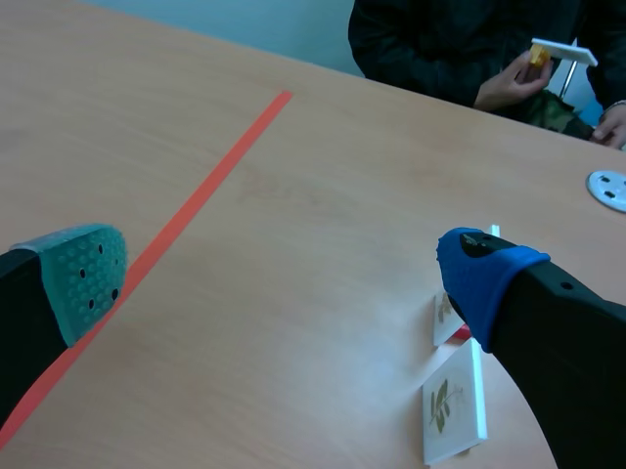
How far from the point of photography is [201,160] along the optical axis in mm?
474

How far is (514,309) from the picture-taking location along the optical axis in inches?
3.34

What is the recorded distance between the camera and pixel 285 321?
359 mm

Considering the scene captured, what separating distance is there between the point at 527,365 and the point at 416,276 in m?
0.327

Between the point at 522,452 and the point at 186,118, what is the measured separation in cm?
52.8

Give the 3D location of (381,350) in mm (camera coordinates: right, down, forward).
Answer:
(58, 108, 351)

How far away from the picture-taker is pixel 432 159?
1.697 ft

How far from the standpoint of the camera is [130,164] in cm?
45.9

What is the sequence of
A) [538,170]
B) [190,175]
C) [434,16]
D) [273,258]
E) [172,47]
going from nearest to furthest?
[273,258] < [190,175] < [538,170] < [172,47] < [434,16]

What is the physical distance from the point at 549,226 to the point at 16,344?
51.8cm

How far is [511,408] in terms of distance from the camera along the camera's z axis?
330mm

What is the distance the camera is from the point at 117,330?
33.8cm

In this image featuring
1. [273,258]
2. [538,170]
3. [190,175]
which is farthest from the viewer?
[538,170]

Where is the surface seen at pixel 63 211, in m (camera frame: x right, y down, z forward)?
(-0.277, -0.023, 0.409)

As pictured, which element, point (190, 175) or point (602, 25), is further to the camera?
point (602, 25)

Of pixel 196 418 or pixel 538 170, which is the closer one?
pixel 196 418

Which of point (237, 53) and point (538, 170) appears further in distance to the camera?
point (237, 53)

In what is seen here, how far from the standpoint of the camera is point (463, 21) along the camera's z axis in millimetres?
714

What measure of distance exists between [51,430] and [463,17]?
33.20 inches

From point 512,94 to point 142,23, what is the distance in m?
0.692

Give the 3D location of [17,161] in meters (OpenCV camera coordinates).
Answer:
(-0.357, -0.084, 0.445)

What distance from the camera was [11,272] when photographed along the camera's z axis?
0.076m

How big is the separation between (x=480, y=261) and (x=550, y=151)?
562mm
